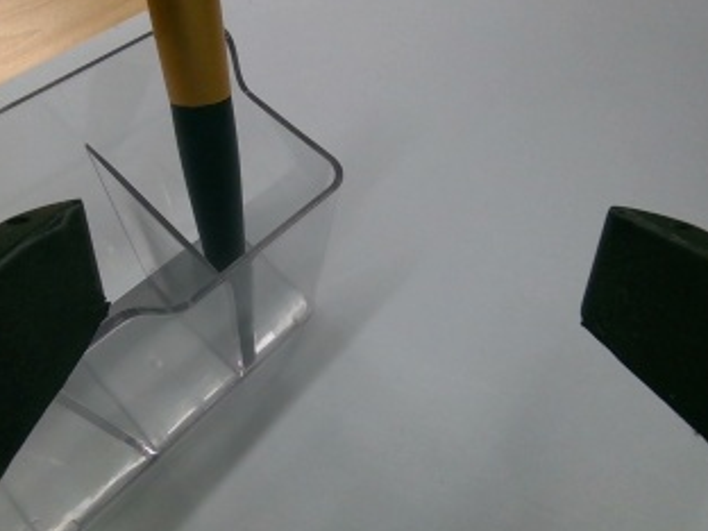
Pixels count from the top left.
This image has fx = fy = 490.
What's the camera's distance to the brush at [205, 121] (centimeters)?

12.8 cm.

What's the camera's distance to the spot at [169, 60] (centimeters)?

11.9 cm.

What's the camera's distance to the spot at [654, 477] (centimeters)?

19.2 cm.

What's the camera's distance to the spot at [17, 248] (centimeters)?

6.5 cm.

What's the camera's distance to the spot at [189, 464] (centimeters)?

16.9 cm.

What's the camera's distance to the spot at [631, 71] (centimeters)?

30.7 cm.

